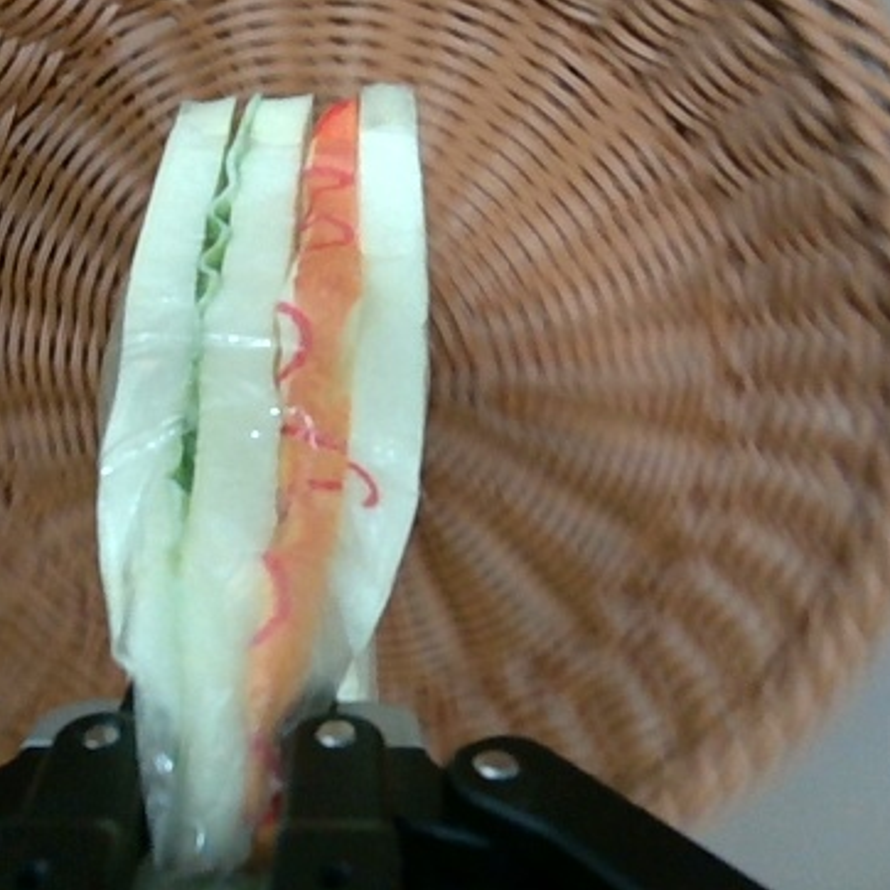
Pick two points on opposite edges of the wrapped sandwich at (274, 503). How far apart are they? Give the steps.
Actual size ≈ 4.7 cm
Opposite edges: (99, 489), (415, 516)
Size in the image = √((415 − 99)² + (516 − 489)²) = 317 px
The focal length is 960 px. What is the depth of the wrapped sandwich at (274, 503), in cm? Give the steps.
Depth = focal length × actual size / size in the image = 960 × 4.7 / 317 = 14.2 cm
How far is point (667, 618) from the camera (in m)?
0.264
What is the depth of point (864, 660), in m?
0.227
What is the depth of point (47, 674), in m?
0.280
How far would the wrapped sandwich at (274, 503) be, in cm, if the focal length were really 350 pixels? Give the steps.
Depth = focal length × actual size / size in the image = 350 × 4.7 / 317 = 5.2 cm
